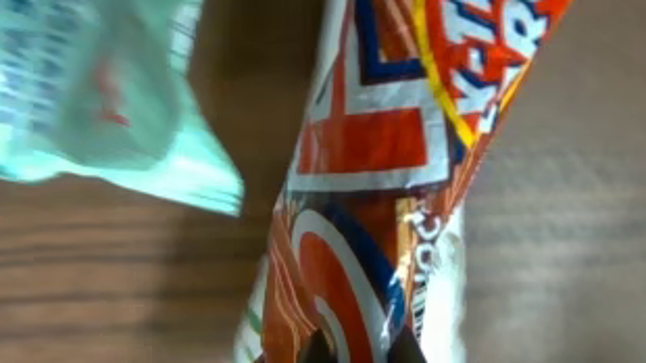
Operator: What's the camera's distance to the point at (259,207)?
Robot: 19.1 cm
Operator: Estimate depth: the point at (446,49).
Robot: 8.9 cm
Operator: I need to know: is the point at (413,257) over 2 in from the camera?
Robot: yes
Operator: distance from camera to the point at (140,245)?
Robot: 18.7 cm
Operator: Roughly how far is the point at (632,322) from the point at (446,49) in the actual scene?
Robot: 19.6 cm
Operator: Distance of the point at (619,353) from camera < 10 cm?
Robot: no
